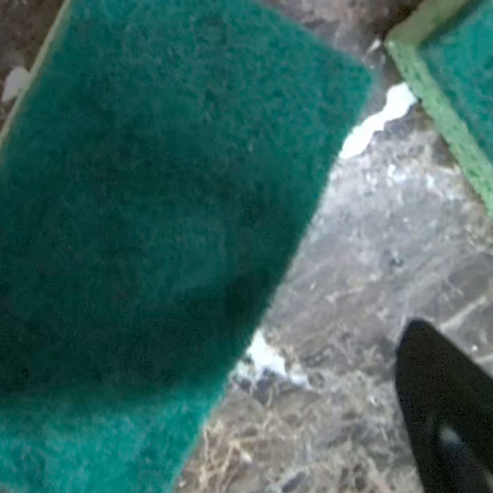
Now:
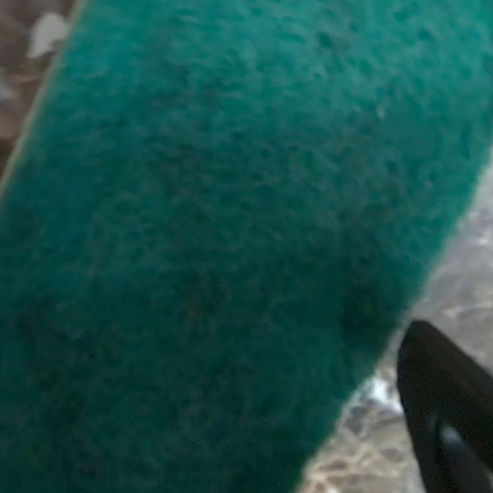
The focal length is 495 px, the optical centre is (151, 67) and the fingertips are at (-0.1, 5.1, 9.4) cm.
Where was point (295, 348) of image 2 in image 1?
[192, 325]
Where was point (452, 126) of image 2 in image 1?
[299, 157]
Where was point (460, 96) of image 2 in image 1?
[304, 136]
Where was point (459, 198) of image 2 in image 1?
[307, 209]
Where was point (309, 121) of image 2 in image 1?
[200, 153]
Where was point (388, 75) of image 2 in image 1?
[254, 120]
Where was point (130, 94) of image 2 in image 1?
[72, 131]
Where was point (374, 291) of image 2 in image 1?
[249, 279]
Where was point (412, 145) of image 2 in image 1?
[273, 171]
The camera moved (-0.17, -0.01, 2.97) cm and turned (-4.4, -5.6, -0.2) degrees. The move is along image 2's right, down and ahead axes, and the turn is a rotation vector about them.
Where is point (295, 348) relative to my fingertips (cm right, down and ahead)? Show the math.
Same point in image 1: (192, 325)
Lens distortion: small
Corrected for the turn = (192, 325) rotated by (4.4, 5.6, 0.2) degrees = (238, 282)
Shift in y = 282 - 348 = -66 px
Pixels from centre = 282 - 67 = 215 px
Depth = (focal length × move down - pixels from centre × move ahead) / shift = (495 × (-0.01) - 215 × 2.97) / (-66) = (-4.95 - 638.55) / (-66) = -643.5 / (-66) = 9.8 cm
Right of the camera ≈ 2.9 cm
Down from the camera ≈ 5.2 cm
Offset = (right, down, depth) - fingertips = (2.9, 5.2, 9.8) - (-0.1, 5.1, 9.4) = (3.0, 0.1, 0.4) cm
Between the fingers? maybe
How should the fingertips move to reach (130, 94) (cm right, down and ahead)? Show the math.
Same point in image 1: (72, 131)
Lens distortion: small
Corrected for the turn = (72, 131) rotated by (4.4, 5.6, 0.2) degrees = (121, 92)
Shift in x = 121 - 130 = -9 px, too small to triangulate
Depth ≈ 8.2 cm
Right of the camera = (x - centre x) × depth / focal length = (130 - 151) × 8.2 / 495 = -0.3 cm
Down from the camera = (y - centre y) × depth / focal length = (94 - 67) × 8.2 / 495 = 0.4 cm
Offset = (right, down, depth) - fingertips = (-0.3, 0.4, 8.2) - (-0.1, 5.1, 9.4) = (-0.2, -4.7, -1.2) cm
Between the fingers? no
